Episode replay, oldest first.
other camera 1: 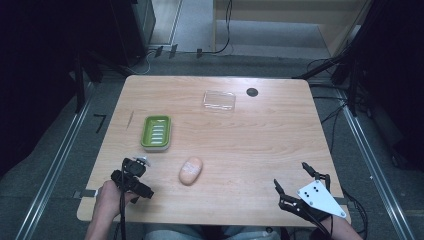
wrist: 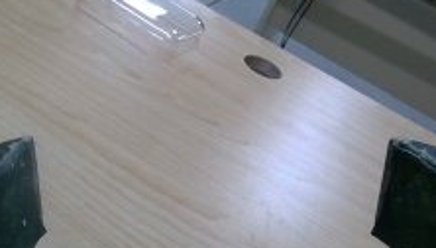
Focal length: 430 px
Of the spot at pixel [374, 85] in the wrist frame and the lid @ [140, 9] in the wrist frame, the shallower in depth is the lid @ [140, 9] in the wrist frame.
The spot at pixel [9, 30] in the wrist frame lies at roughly 42.0 cm from the camera.
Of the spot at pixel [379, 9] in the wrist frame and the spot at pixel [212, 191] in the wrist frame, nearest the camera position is the spot at pixel [212, 191] in the wrist frame.
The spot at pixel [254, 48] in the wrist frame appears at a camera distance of 60.2 cm.
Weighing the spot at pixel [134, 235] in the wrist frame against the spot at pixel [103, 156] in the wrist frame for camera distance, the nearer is the spot at pixel [134, 235] in the wrist frame.
